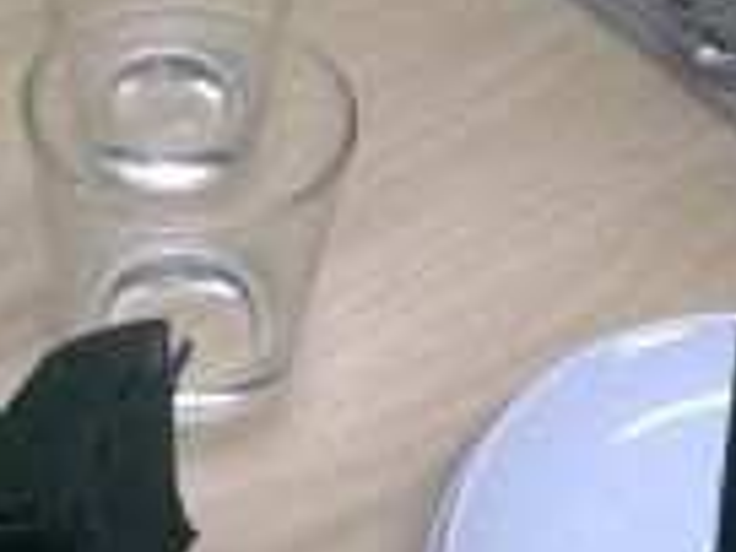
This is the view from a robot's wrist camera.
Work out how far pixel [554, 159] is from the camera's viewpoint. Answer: Looks like 39.7 cm.
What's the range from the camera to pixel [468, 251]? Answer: Maybe 36.3 cm.
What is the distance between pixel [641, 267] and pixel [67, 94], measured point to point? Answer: 18.6 cm or so.
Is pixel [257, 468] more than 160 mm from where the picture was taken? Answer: yes
